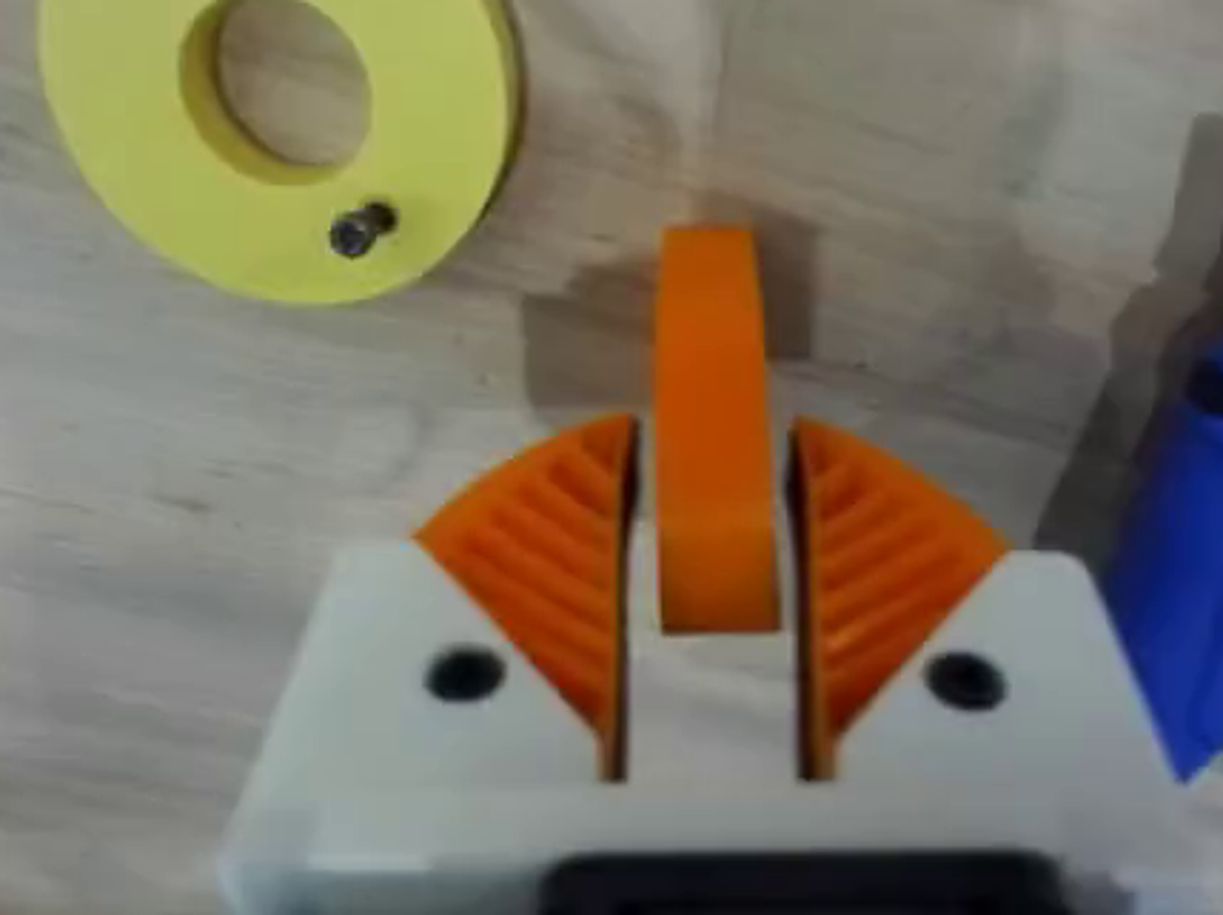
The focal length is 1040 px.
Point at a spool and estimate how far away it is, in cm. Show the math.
Location: (315, 235)
Opposite edges: (49, 96), (517, 96)
Apparent size = 517 - 49 = 468 px
Actual size ≈ 9.1 cm
Depth = focal length · actual size / apparent size = 1040 · 9.1 / 468 = 20.2 cm
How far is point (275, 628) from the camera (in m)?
0.282
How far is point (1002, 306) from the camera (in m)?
0.241
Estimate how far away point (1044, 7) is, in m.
0.210
